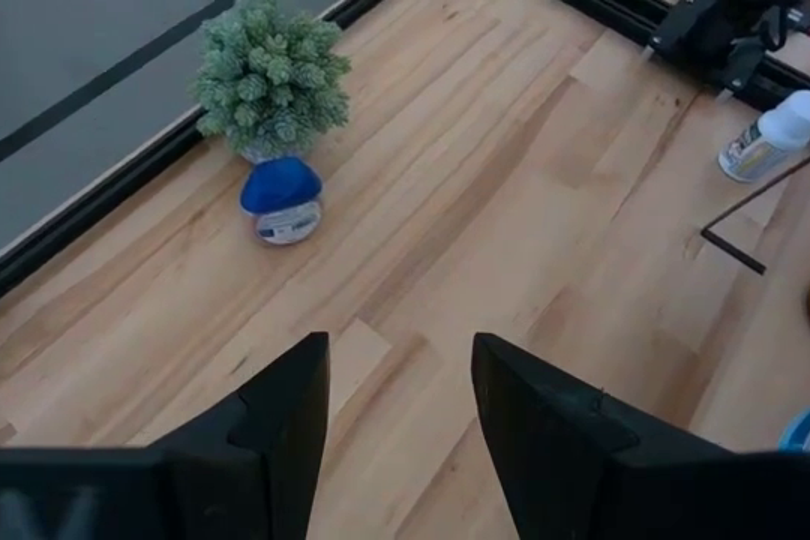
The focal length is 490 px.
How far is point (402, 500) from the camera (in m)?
0.390
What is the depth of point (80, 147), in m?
1.517
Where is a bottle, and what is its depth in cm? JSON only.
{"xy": [783, 129], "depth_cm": 48.8}
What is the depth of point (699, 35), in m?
0.583
